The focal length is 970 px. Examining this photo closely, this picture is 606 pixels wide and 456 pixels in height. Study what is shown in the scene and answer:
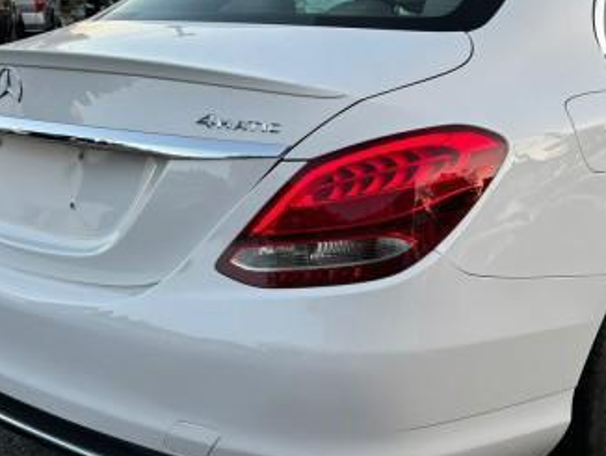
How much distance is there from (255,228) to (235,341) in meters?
0.21

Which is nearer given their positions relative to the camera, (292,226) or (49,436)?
(292,226)

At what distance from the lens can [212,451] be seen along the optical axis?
188cm

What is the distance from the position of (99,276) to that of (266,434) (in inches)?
19.5

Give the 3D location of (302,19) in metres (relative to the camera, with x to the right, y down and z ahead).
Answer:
(0.00, -0.53, 2.48)

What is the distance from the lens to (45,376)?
2.12 m

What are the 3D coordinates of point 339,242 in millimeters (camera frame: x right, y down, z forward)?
(68, 27, 1815)

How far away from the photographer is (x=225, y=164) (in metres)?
1.88

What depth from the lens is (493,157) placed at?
6.26ft

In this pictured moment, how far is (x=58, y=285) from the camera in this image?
2116mm

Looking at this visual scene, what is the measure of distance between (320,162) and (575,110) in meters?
0.67

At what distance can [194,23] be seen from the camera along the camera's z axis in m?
2.63

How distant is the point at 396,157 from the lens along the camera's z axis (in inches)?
72.2

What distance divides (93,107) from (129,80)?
0.31 feet

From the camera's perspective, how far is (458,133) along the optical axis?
1888 mm

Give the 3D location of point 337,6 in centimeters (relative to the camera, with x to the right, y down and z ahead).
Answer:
(9, -59, 257)

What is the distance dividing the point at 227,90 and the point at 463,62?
51 cm

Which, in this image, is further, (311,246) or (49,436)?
(49,436)

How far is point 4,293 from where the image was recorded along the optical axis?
86.1 inches

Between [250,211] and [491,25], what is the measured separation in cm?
78
